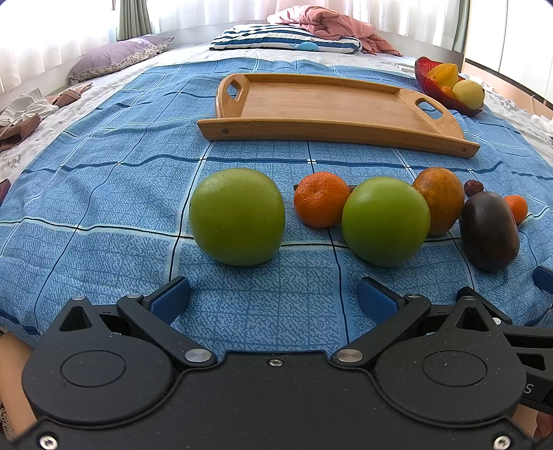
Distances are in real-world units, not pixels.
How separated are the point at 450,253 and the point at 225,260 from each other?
0.161 meters

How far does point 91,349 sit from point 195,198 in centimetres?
9.8

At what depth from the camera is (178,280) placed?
0.125m

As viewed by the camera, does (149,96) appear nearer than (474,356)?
No

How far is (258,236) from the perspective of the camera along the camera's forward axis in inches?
5.31

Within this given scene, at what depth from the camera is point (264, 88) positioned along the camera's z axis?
16.09 inches

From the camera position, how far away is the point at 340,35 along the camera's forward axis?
3.039ft

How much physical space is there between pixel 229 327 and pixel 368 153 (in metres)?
0.227

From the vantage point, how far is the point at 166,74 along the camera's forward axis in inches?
19.85

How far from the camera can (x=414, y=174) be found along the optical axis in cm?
23.7

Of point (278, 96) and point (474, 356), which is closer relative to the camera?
point (474, 356)

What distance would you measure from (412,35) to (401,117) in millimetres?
1578

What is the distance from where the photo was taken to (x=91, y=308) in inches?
2.80

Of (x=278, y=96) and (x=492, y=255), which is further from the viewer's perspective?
(x=278, y=96)

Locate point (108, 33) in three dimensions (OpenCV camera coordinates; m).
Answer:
(-1.008, -1.109, 0.994)

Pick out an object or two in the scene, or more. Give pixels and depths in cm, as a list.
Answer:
- dark plum (488,230): 13.4 cm
- green apple (237,216): 13.0 cm
- tangerine (321,199): 16.5 cm

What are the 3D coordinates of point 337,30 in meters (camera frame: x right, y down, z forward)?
(0.278, -0.842, 0.915)

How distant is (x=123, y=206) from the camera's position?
191 mm
